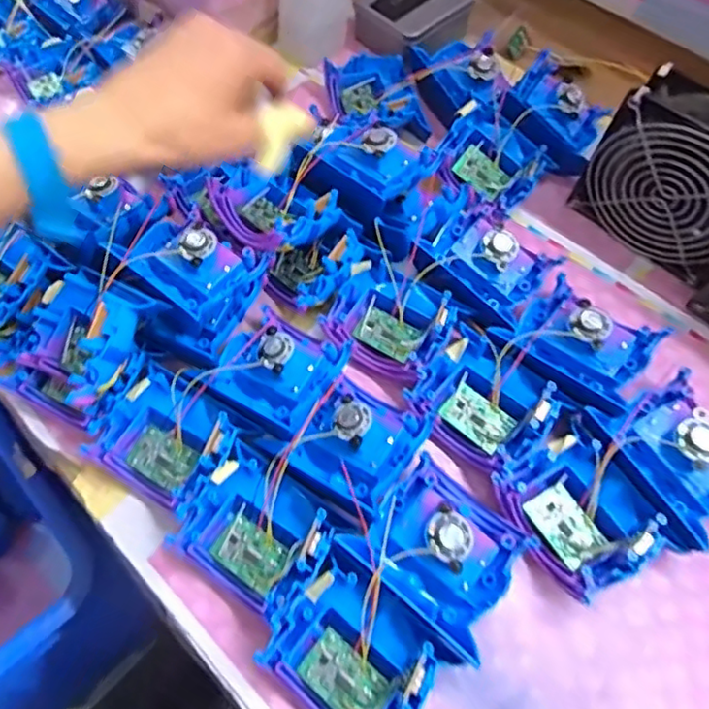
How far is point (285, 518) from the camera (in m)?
0.362
